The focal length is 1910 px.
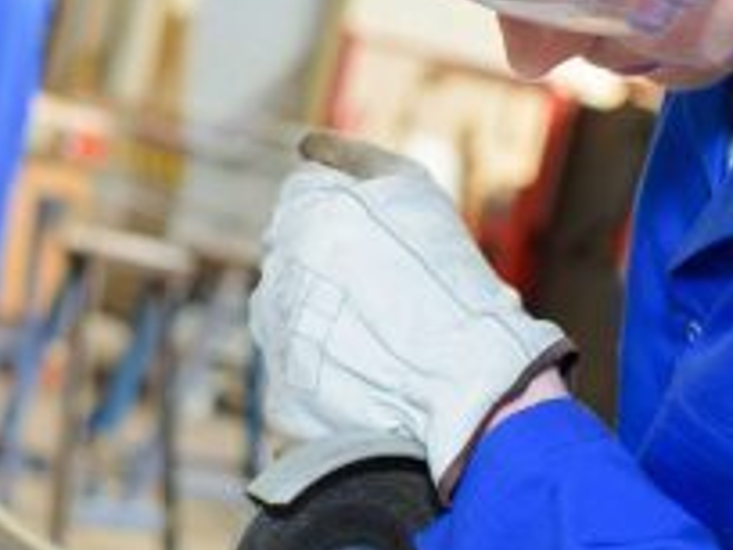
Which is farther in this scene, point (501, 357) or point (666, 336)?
point (666, 336)

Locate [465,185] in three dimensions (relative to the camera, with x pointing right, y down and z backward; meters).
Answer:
(0.38, -0.35, -7.46)

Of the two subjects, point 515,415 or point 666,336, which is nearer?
point 515,415

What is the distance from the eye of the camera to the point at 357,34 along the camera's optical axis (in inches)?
304

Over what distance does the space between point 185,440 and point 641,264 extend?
5.48 meters

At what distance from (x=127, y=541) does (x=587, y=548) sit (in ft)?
14.6

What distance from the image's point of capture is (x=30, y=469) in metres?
5.38

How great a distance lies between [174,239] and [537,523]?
20.9 ft

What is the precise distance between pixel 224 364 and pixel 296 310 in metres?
6.06

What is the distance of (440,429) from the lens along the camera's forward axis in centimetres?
86

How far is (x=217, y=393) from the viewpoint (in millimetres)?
7048

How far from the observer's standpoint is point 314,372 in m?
0.89

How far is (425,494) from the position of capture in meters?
0.88

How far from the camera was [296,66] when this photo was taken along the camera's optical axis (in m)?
8.67

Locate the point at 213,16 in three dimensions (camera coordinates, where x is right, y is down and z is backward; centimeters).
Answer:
(-68, -116, -850)

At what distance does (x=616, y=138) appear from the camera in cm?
644

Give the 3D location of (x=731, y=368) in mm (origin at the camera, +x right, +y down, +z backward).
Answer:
(165, 42, -889)

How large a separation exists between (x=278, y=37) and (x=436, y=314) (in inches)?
309

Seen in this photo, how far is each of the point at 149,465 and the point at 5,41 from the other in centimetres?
331

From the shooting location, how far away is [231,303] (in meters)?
5.68
